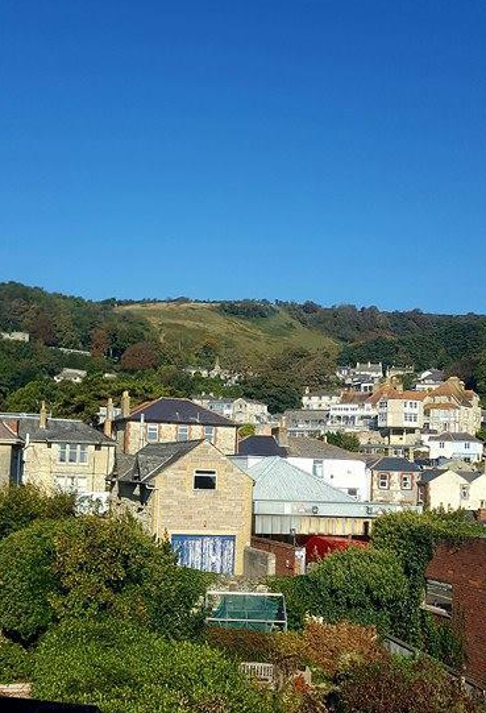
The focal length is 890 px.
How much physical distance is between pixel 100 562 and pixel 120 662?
677 centimetres

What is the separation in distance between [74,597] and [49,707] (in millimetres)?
20071

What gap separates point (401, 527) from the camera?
89.2ft

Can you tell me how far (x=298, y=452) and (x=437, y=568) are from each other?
47569mm

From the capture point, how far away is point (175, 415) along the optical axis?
5806 cm

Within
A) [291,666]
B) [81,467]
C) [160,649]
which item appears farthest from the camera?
[81,467]

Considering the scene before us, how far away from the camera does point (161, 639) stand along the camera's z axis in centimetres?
1857

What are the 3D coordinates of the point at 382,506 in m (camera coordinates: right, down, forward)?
(7.27, 7.83, 46.25)

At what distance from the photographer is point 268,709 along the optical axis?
15.6 m

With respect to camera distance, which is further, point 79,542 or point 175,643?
point 79,542

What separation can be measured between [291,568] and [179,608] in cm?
852

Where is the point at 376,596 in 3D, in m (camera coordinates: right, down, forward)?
(3.83, 6.91, 25.67)

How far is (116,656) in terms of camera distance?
17.0m

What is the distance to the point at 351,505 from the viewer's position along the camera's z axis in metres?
41.5

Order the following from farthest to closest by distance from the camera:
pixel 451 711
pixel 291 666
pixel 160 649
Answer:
pixel 291 666 → pixel 160 649 → pixel 451 711

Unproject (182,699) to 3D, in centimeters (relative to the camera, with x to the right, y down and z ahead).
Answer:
(-98, 553, 1449)

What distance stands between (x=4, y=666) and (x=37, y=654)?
6.10 ft

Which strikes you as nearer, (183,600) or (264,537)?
(183,600)

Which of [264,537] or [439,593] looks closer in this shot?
[439,593]

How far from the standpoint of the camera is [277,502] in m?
40.2

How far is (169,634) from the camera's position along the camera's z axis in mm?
22137

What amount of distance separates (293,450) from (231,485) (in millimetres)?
37643

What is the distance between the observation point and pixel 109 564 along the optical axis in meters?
23.1
